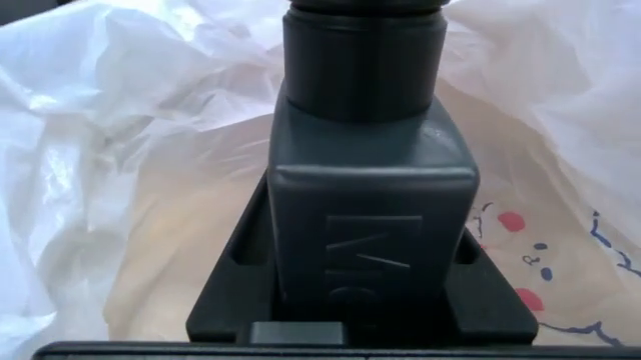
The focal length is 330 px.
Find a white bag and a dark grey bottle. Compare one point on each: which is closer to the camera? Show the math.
White bag: pixel (138, 79), depth ~ 12.2 cm
Dark grey bottle: pixel (373, 171), depth ~ 5.5 cm
Depths: 5.5 < 12.2
Closer to the camera: dark grey bottle
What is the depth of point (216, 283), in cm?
7.4
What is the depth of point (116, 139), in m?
0.126
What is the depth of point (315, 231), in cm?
6.0
